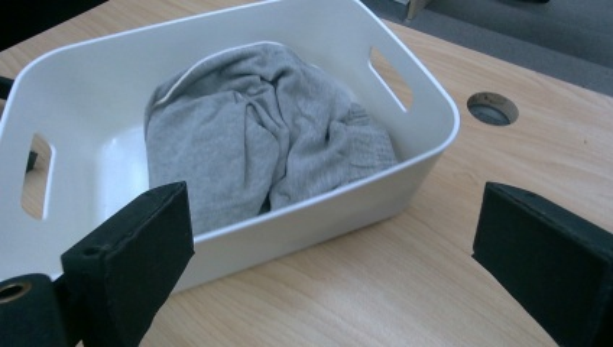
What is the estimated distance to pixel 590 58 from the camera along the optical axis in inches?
49.52

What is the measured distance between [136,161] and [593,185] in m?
0.41

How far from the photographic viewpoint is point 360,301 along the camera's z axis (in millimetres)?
221

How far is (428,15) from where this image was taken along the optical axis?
149.2 cm

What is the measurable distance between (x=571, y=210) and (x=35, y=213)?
17.84 inches

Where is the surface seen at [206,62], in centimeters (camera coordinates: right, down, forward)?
(-8.7, -9.6, 27.3)

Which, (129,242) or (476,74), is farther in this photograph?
(476,74)

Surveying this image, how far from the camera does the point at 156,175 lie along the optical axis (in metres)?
0.26

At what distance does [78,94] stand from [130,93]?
0.04 meters

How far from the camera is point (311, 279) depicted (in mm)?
231

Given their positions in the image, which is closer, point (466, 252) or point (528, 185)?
point (466, 252)

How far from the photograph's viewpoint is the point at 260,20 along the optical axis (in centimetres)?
28.3

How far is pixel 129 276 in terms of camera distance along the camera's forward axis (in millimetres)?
61

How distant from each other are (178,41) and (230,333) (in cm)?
23.5

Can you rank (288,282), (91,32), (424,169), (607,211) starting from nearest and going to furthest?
(424,169)
(288,282)
(607,211)
(91,32)

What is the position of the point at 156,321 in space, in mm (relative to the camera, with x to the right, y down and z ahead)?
(-104, 104, 218)

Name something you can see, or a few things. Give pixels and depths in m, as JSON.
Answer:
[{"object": "grey garment", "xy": [260, 136], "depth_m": 0.262}, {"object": "basket", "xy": [404, 177], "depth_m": 0.195}]

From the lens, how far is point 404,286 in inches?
8.86
